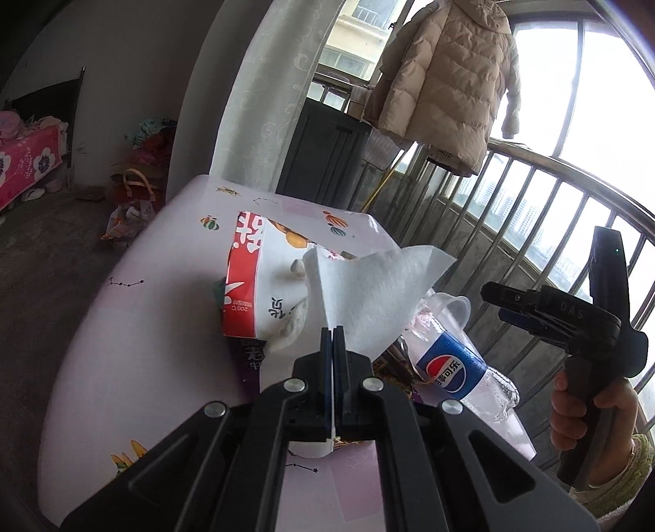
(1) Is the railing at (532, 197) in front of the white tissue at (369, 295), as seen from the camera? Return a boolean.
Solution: false
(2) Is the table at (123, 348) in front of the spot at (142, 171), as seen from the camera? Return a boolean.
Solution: true
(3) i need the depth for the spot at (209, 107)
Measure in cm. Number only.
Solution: 61.7
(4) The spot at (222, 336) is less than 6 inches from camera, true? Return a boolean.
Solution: false
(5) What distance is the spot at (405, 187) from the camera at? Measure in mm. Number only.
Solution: 1693
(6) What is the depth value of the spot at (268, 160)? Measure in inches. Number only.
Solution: 33.8
